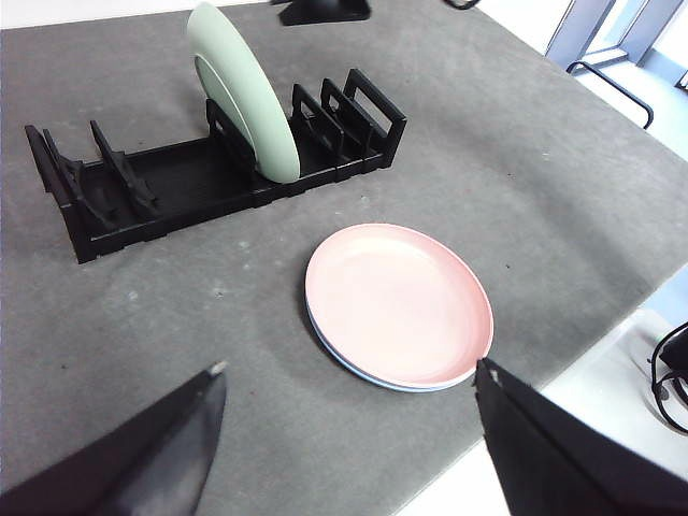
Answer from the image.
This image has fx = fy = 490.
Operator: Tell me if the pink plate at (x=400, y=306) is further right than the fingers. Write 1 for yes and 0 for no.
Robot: 1
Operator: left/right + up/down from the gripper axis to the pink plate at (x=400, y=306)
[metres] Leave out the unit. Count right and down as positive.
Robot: (0.051, 0.162)
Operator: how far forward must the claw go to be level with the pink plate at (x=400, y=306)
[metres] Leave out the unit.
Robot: 0.368
